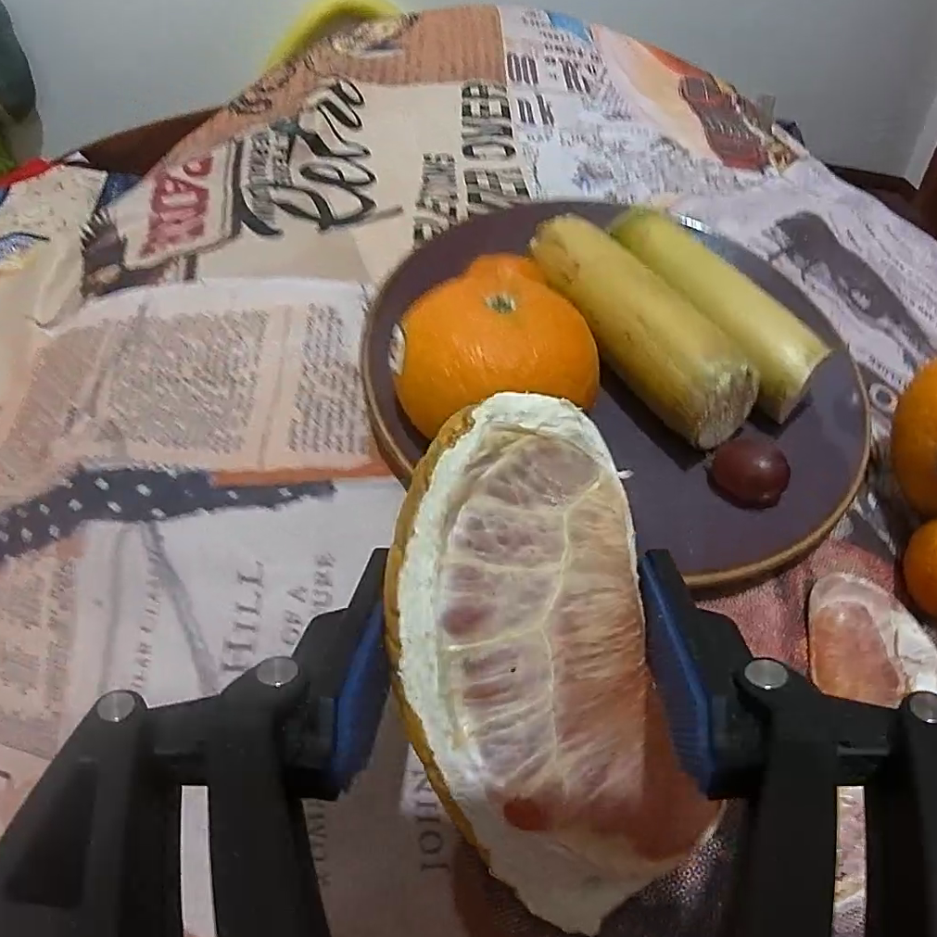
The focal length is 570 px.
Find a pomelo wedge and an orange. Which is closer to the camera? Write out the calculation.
Pomelo wedge: pixel (536, 728), depth ≈ 9.0 cm
Orange: pixel (485, 334), depth ≈ 15.5 cm
Compare the depths: 9.0 < 15.5
Closer: pomelo wedge
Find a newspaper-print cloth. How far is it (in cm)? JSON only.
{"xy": [134, 472], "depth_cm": 15.4}
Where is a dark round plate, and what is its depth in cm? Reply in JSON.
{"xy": [721, 543], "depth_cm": 16.3}
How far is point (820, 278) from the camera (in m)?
0.27
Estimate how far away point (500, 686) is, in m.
0.09
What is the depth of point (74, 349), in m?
0.19
